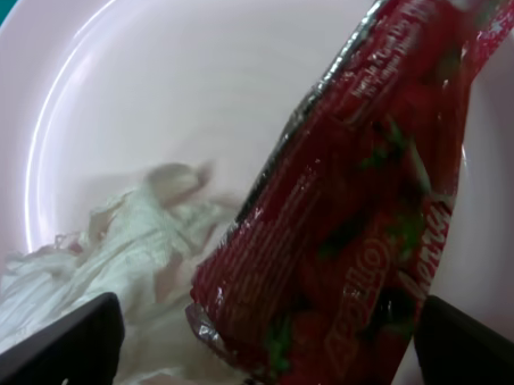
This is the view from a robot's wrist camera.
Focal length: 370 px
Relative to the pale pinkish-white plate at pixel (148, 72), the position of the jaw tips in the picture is lower.
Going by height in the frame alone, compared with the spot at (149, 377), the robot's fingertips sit higher.
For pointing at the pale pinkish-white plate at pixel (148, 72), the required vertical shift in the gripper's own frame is up.
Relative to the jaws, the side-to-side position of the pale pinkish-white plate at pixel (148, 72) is 4.4 centimetres to the left.
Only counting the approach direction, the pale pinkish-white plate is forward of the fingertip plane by 6.6 centimetres.
